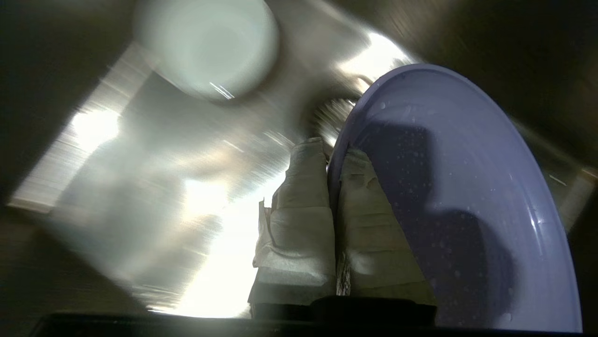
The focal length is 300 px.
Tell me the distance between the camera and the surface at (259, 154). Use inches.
12.6
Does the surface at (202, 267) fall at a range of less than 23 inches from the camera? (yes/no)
yes
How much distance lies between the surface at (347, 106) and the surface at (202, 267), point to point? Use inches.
9.0
